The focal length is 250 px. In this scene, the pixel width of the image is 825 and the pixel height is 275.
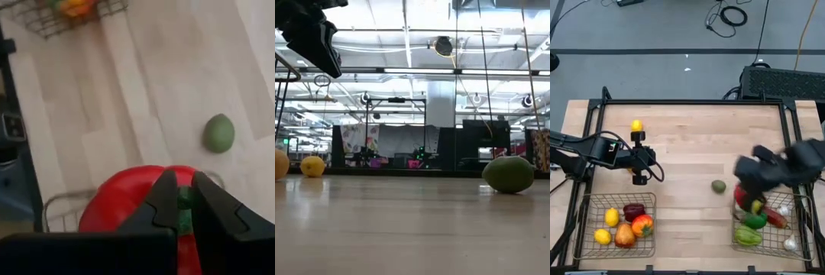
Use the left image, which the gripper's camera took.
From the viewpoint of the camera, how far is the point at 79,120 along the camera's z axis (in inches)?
17.47

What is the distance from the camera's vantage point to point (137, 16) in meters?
0.444

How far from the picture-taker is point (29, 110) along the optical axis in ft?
1.517

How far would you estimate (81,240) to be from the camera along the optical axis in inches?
1.43

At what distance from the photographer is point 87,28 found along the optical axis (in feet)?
1.506

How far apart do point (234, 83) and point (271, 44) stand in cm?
9.2

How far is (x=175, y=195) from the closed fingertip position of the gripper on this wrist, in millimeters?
30

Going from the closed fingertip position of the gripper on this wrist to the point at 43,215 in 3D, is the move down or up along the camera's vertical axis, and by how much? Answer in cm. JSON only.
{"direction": "down", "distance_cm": 11.4}

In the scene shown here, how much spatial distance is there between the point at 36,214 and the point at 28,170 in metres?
0.076

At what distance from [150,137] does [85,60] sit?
0.599 feet

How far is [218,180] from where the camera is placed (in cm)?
39.1

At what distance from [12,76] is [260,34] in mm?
445

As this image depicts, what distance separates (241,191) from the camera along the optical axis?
0.382 meters

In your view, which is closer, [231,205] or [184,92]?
[231,205]

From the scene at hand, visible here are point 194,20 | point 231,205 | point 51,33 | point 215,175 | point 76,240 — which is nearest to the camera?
point 76,240

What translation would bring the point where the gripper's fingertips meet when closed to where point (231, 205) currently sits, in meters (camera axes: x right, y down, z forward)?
(0.004, 0.001, -0.037)

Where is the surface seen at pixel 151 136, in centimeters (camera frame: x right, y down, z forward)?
(2.5, -0.2, 41.8)

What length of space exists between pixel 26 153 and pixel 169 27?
33.2 cm

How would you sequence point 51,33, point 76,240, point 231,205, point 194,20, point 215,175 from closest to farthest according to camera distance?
point 76,240
point 231,205
point 215,175
point 194,20
point 51,33

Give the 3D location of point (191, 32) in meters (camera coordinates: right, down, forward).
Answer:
(0.096, -0.183, 0.423)

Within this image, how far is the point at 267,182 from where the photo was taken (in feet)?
1.232

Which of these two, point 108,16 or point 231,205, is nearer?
point 231,205

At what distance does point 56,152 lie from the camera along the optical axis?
1.461 ft

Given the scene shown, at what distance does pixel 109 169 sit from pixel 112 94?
0.128m

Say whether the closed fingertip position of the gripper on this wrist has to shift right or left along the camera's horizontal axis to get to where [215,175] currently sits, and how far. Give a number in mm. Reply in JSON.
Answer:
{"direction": "right", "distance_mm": 105}

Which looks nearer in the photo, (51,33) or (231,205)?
(231,205)

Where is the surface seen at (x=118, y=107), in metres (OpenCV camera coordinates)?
(-0.030, -0.052, 0.433)
